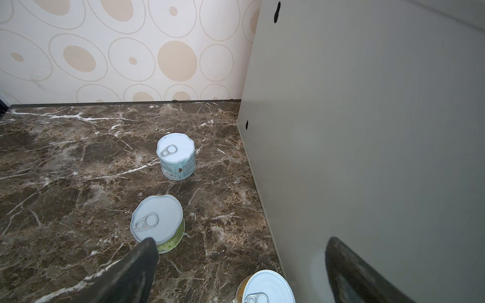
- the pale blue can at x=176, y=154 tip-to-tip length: 9.6 cm
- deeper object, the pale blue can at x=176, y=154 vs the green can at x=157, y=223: The pale blue can
